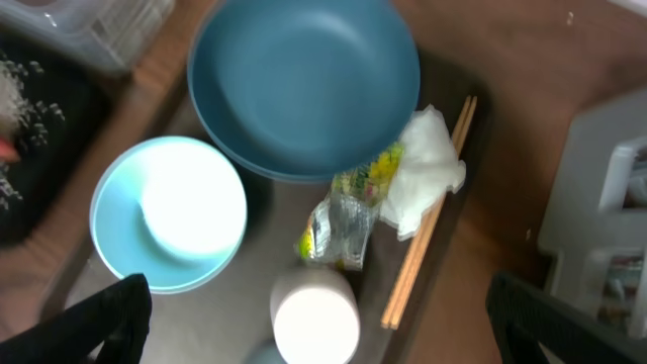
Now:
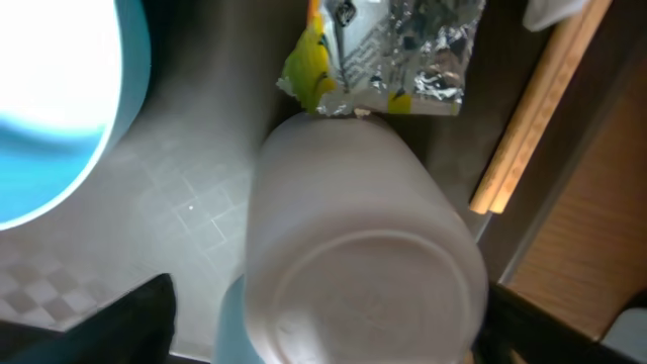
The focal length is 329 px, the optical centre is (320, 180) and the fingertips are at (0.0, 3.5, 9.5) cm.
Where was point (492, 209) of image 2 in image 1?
[391, 325]
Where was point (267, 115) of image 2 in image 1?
[289, 262]
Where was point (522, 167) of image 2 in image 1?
[403, 298]
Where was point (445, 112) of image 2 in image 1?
[358, 268]
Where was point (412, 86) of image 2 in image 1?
[344, 255]
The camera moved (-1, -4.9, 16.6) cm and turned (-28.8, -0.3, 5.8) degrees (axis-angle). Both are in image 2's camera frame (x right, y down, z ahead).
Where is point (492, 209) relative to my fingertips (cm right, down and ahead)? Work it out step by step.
In image 1: (391, 325)
Lens distortion: small
Corrected for the turn = (391, 325) rotated by (28.8, 0.3, -5.8) degrees = (392, 144)
Disparity in x = 392 − 492 = -100 px
Pixels from centre = 392 − 320 = 72 px
Depth = (focal length × move right − pixels from centre × move ahead) / disparity = (329 × (-1) − 72 × 16.6) / (-100) = (-329 − 1195.2) / (-100) = -1524.2 / (-100) = 15.2 cm
Right of the camera = (x − centre x) × depth / focal length = (492 − 320) × 15.2 / 329 = 7.9 cm
Down from the camera = (y − centre y) × depth / focal length = (209 − 180) × 15.2 / 329 = 1.3 cm
From the fingertips = (right, down, depth) − fingertips = (7.9, 1.3, 15.2) − (0.0, 3.5, 9.5) = (7.9, -2.2, 5.7) cm
Would the fingertips close on that exact spot? no
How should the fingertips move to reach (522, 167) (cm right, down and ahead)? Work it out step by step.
In image 1: (403, 298)
Lens distortion: small
Corrected for the turn = (403, 298) rotated by (28.8, 0.3, -5.8) degrees = (404, 119)
Disparity in x = 404 − 522 = -118 px
Pixels from centre = 404 − 320 = 84 px
Depth = (focal length × move right − pixels from centre × move ahead) / disparity = (329 × (-1) − 84 × 16.6) / (-118) = (-329 − 1394.4) / (-118) = -1723.4 / (-118) = 14.6 cm
Right of the camera = (x − centre x) × depth / focal length = (522 − 320) × 14.6 / 329 = 9.0 cm
Down from the camera = (y − centre y) × depth / focal length = (167 − 180) × 14.6 / 329 = -0.6 cm
From the fingertips = (right, down, depth) − fingertips = (9.0, -0.6, 14.6) − (0.0, 3.5, 9.5) = (9.0, -4.1, 5.1) cm
Would the fingertips close on that exact spot? no
